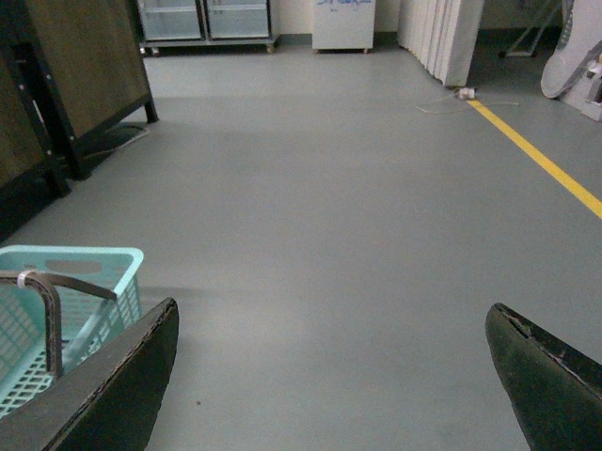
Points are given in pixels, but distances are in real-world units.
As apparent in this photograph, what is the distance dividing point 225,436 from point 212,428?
0.028 meters

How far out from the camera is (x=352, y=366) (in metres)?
0.700

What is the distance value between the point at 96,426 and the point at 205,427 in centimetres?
64.9

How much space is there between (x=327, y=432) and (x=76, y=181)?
1275 millimetres

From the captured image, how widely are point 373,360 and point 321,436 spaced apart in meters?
0.172

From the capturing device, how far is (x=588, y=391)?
6.9cm

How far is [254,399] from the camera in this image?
66.6 centimetres

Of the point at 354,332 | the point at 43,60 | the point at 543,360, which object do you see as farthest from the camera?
the point at 43,60

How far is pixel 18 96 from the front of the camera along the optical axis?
108.6 cm

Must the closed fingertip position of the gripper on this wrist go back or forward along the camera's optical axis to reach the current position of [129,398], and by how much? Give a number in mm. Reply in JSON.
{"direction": "back", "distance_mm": 25}

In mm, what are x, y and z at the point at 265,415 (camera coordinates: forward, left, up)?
(642, 61, -321)

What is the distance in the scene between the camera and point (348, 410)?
0.635 meters

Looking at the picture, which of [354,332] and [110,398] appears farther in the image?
[354,332]

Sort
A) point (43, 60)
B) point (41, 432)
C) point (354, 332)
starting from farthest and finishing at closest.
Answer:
point (43, 60) > point (354, 332) > point (41, 432)

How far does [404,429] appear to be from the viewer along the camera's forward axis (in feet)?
2.004

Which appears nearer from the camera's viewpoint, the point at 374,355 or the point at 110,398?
the point at 110,398

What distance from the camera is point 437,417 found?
621 mm

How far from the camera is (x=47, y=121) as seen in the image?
123.2cm

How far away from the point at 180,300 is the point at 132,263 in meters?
0.247

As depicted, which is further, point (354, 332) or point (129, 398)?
point (354, 332)

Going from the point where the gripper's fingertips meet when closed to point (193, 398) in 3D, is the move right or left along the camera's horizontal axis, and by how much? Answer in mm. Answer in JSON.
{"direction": "left", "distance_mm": 202}

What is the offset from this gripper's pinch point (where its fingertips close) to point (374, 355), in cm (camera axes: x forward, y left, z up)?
(62.1, -13.4, -22.0)

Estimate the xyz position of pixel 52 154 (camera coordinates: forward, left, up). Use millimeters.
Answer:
(1223, 821, 249)

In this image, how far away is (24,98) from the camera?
1109 mm

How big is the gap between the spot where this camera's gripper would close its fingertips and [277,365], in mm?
669

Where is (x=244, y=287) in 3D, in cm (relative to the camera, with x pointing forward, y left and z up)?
(89.7, 13.7, -13.6)

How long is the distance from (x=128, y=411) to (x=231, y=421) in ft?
2.086
